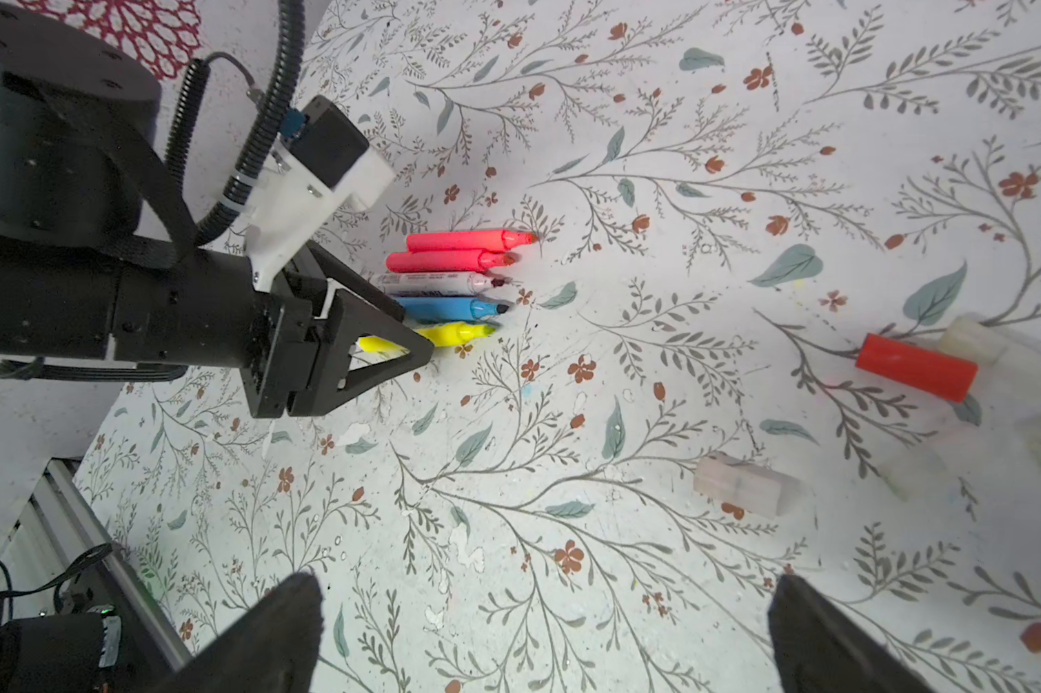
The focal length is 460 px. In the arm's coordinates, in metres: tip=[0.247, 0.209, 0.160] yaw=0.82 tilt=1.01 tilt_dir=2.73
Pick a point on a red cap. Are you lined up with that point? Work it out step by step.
Red cap: at (915, 367)
Spot straight below the gripper: (694, 587)
Offset right in the image ≈ 0.104 m
Offset up in the image ≈ 0.075 m
Image right, in the arm's axes = (cos(yaw), sin(yaw)) = (cos(0.82), sin(0.82)) = (0.682, 0.731)
Image up, in the arm's axes = (-sin(yaw), cos(yaw)) = (-0.731, 0.682)
Move = offset right × image right + offset up × image up = 0.104 × (0.682, 0.731) + 0.075 × (-0.731, 0.682) = (0.016, 0.127) m
Target = tip + move = (0.247, 0.209) + (0.016, 0.127) = (0.263, 0.336) m
Length of the move = √(0.016² + 0.127²) = 0.128 m
Lined up (within 0.02 m)? 0.128 ≥ 0.02, so no
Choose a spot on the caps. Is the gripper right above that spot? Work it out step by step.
Caps: at (997, 351)
Spot straight below the gripper: (694, 587)
Offset right in the image ≈ 0.131 m
Offset up in the image ≈ 0.077 m
Image right, in the arm's axes = (cos(yaw), sin(yaw)) = (cos(0.82), sin(0.82)) = (0.682, 0.731)
Image up, in the arm's axes = (-sin(yaw), cos(yaw)) = (-0.731, 0.682)
Move = offset right × image right + offset up × image up = 0.131 × (0.682, 0.731) + 0.077 × (-0.731, 0.682) = (0.033, 0.148) m
Target = tip + move = (0.247, 0.209) + (0.033, 0.148) = (0.280, 0.357) m
Length of the move = √(0.033² + 0.148²) = 0.152 m
Lined up (within 0.02 m)? 0.152 ≥ 0.02, so no
